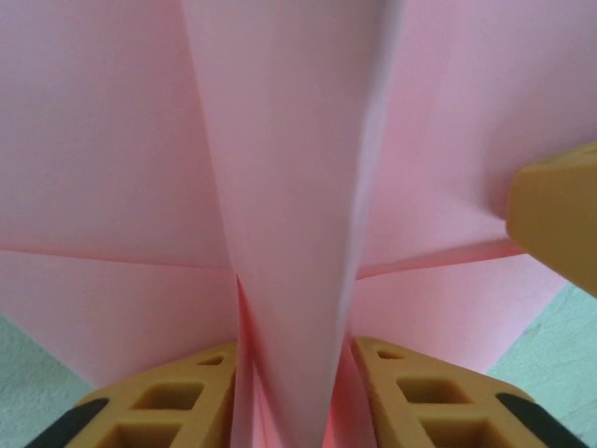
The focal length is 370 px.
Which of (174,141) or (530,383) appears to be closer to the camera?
(174,141)

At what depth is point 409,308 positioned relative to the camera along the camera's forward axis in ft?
0.333

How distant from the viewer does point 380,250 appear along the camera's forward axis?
0.302 ft

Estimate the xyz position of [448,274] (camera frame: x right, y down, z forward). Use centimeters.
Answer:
(4.4, 1.5, 10.3)

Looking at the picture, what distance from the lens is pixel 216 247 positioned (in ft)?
0.271

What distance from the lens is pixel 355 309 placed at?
9.6 cm

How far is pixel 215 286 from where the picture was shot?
0.085 meters

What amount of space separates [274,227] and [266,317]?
0.064ft

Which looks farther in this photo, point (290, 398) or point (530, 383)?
point (530, 383)

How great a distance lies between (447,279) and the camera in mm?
103

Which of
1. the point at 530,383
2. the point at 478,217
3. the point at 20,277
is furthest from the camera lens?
the point at 530,383

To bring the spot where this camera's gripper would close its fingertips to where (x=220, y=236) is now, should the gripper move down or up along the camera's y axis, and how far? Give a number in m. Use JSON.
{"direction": "up", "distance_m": 0.031}

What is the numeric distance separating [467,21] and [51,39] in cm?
8.2

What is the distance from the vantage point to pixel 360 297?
0.095m

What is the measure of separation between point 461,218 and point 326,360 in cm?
5.4

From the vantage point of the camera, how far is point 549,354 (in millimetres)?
142

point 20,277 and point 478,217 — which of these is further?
point 478,217

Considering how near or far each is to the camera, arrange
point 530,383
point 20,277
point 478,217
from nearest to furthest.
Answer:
point 20,277 → point 478,217 → point 530,383

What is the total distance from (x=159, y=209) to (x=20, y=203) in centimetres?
2.5

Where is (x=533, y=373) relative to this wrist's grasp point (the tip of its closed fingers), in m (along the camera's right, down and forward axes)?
(0.093, 0.026, 0.048)

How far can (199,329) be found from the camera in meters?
0.087

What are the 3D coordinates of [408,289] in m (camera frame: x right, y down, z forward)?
(0.031, 0.019, 0.099)

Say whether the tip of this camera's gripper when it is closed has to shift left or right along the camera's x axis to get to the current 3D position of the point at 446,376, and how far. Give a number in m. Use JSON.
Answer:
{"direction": "right", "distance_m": 0.028}

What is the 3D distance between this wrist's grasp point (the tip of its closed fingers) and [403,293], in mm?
33

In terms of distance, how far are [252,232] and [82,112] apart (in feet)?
0.128

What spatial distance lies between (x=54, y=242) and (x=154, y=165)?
0.081 ft

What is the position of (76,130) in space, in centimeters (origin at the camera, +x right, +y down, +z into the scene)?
(-4.1, -1.7, 6.7)
